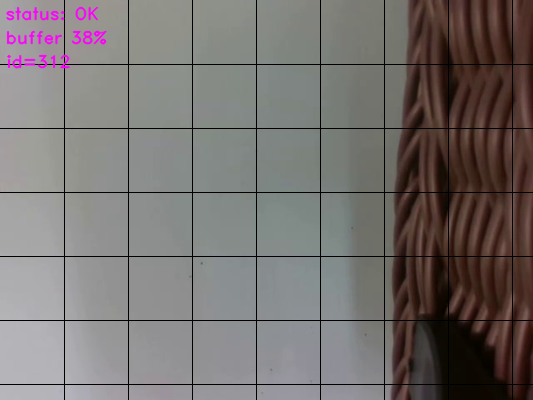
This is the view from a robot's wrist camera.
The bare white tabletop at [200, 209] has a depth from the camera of twenty-four centimetres.
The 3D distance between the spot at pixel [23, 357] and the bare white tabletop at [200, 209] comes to ten centimetres.
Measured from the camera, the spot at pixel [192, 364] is twenty-four centimetres away.
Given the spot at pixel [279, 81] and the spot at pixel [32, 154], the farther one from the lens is the spot at pixel [279, 81].
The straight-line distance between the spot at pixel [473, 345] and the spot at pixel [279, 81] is seventeen centimetres.
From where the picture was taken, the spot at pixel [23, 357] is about twenty-two centimetres away.
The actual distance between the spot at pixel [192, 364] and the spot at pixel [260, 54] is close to fifteen centimetres.
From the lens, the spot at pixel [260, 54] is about twenty-five centimetres away.
